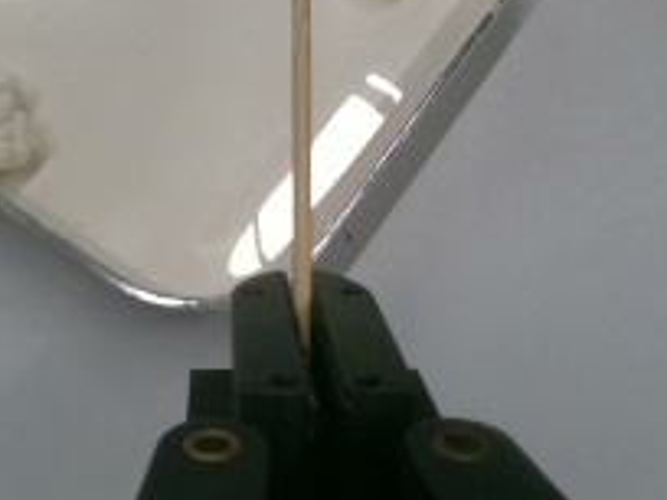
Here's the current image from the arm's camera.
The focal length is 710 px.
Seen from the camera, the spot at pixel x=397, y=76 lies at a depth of 185 mm.
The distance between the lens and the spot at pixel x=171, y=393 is 145 mm.
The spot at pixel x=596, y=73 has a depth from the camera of 195 mm.
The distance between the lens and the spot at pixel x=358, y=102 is 181 mm.
